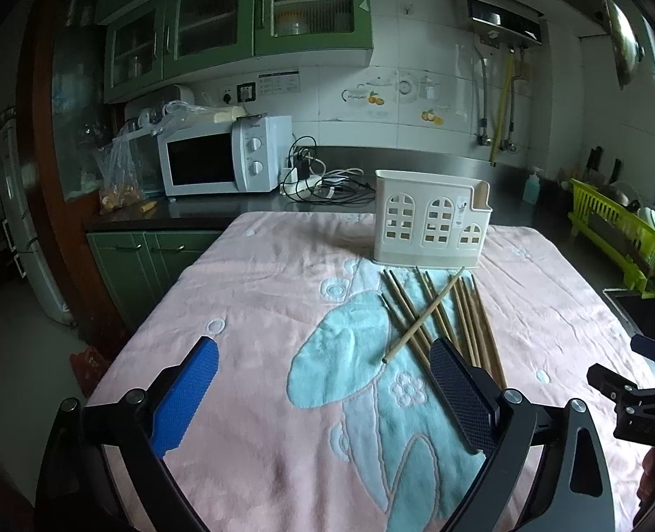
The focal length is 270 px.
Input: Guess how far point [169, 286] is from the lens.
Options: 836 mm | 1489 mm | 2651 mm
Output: 836 mm
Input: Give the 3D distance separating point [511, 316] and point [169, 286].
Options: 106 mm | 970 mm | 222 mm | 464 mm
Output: 970 mm
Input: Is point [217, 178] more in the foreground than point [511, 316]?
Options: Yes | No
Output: No
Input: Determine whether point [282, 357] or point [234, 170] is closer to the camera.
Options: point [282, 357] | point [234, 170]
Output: point [282, 357]
